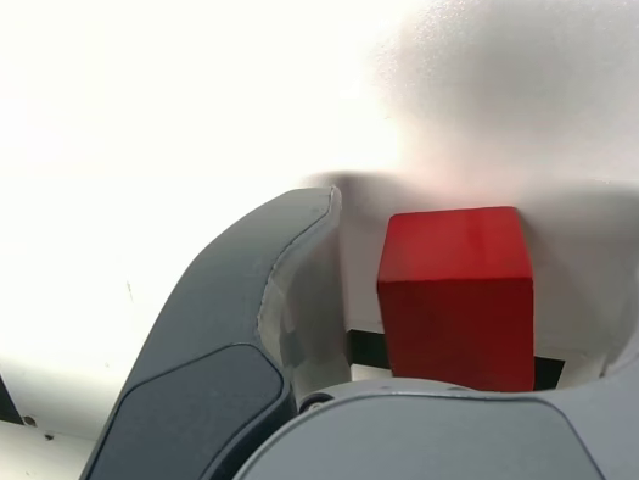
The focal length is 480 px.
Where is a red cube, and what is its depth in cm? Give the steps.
Pixel: (455, 277)
Endpoints: (380, 302), (532, 298)
Apparent size = sqrt((532 - 380)^2 + (302 - 298)^2) = 152 px
Actual size: about 3.9 cm
Depth = focal length * actual size / apparent size = 480 * 3.9 / 152 = 12.3 cm
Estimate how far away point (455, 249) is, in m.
0.133
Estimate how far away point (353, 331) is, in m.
0.188
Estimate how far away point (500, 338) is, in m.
0.126
